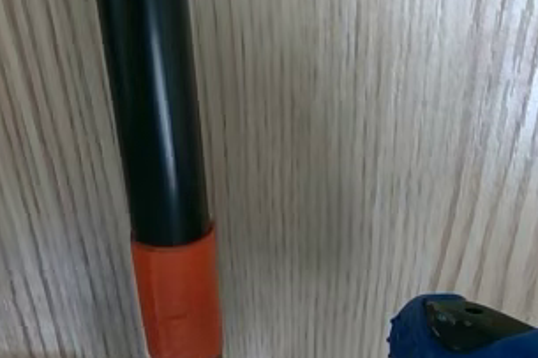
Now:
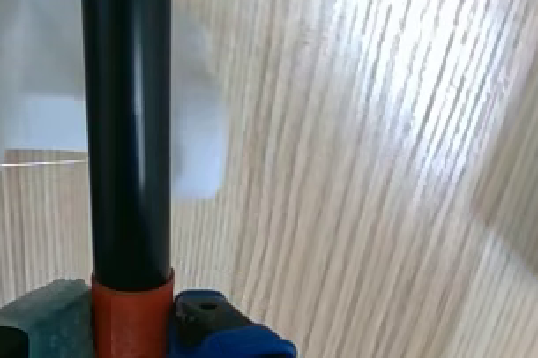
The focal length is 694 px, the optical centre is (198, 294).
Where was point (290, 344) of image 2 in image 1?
on the gripper
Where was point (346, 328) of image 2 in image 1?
out of view
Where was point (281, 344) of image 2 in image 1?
on the gripper
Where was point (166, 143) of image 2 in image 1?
on the gripper
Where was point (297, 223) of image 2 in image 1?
out of view
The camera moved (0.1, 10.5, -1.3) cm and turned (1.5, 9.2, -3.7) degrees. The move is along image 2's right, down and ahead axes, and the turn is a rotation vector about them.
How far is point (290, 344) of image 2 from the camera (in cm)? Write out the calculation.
In image 1: it moves with the camera, so can't triangulate
Depth ~ 10.2 cm
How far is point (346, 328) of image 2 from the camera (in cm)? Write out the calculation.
In image 1: out of view, so can't triangulate
Depth ~ 23.6 cm
